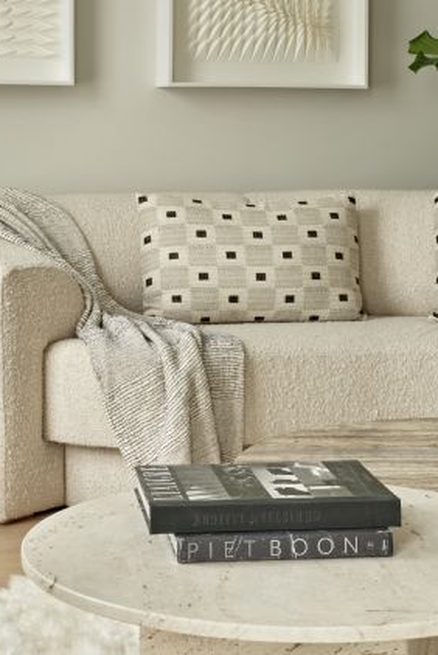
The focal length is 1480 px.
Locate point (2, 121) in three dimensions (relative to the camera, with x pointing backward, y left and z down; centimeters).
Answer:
(-449, 66, -63)

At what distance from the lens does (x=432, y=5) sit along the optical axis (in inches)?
197

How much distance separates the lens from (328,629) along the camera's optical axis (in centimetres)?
170

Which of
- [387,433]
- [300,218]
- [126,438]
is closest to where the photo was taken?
[387,433]

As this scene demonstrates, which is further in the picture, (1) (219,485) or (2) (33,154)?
(2) (33,154)

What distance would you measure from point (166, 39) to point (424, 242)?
1.02 meters

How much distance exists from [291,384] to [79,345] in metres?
0.54

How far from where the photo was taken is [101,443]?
12.0 feet

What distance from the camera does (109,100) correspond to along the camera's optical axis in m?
4.60

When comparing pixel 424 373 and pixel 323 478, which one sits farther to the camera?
pixel 424 373

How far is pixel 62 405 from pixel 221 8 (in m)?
1.61

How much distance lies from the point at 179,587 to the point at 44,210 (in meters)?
2.50

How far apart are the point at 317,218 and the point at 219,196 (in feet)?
0.99

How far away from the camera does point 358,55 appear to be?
15.9ft

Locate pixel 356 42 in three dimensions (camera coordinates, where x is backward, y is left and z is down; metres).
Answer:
(-4.83, -0.45, -0.94)

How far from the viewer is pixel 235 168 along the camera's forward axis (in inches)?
190

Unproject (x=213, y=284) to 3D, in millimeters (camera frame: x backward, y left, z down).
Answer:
(-4129, 15, -119)

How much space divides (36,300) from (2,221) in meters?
0.49

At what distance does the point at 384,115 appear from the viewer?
499cm

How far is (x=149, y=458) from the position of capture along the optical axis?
359cm

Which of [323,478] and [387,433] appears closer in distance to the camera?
[323,478]

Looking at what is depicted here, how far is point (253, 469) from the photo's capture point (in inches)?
83.2

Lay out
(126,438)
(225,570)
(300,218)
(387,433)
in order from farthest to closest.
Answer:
(300,218)
(126,438)
(387,433)
(225,570)
